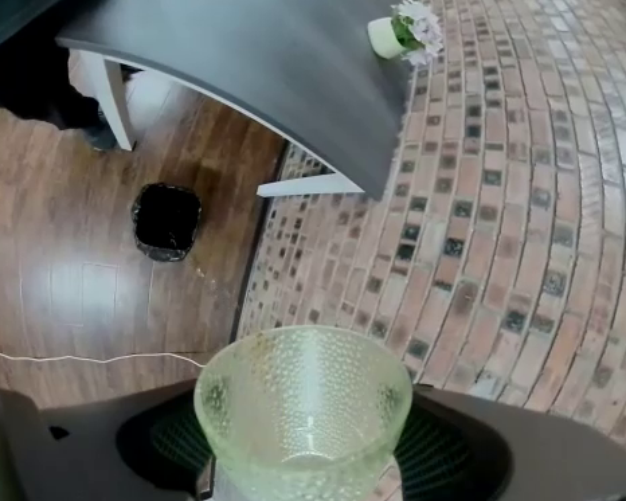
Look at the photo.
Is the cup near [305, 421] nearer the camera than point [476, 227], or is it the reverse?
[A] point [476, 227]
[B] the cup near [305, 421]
B
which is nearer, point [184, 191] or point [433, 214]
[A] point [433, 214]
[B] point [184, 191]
A
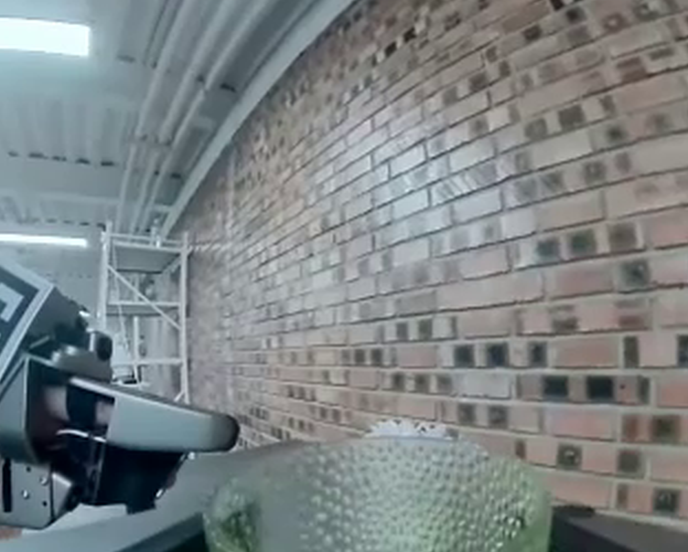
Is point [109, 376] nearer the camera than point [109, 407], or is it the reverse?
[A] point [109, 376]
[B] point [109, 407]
B
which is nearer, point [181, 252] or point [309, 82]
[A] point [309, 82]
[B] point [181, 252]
A
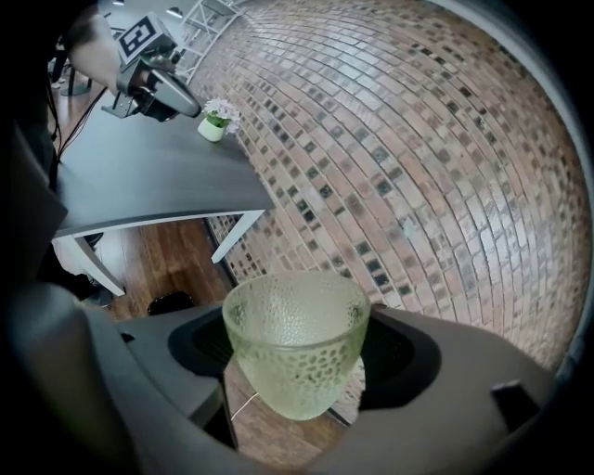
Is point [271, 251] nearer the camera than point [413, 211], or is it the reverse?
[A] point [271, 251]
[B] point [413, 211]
B
